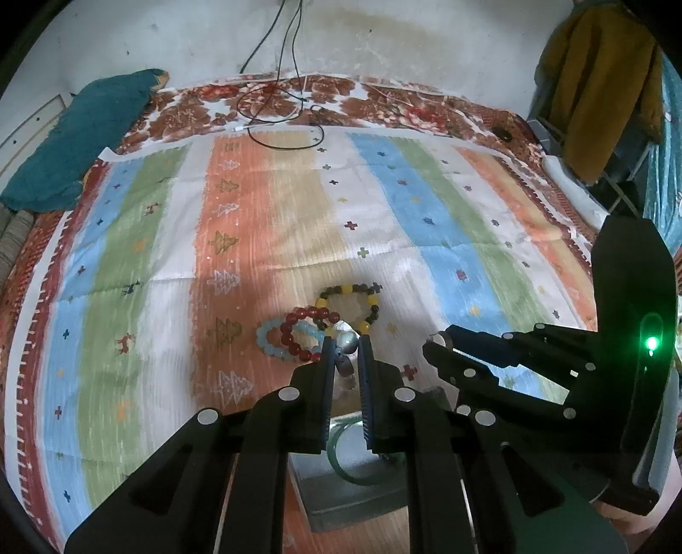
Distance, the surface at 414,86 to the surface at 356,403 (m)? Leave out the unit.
1.061
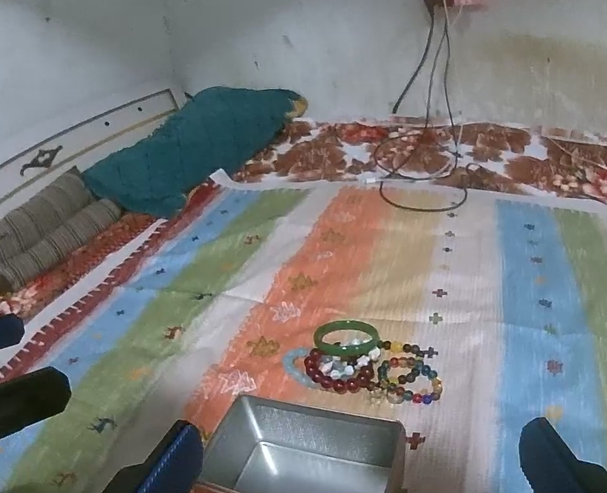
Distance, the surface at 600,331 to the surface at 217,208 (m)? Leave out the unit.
0.744
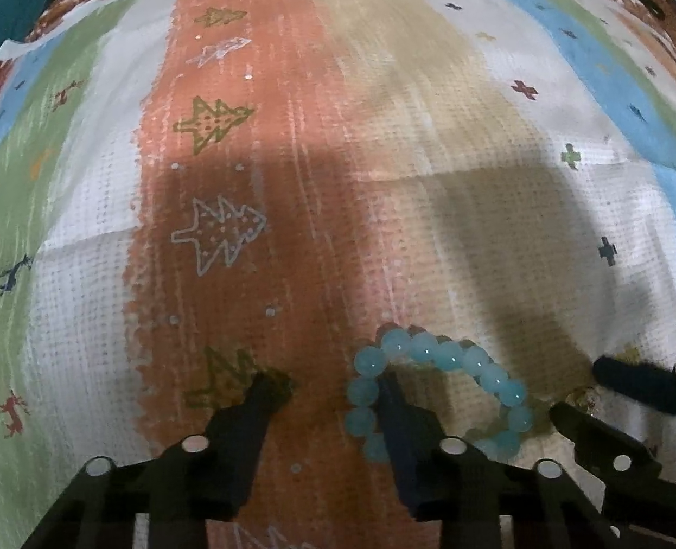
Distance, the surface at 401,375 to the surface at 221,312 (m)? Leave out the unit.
0.070
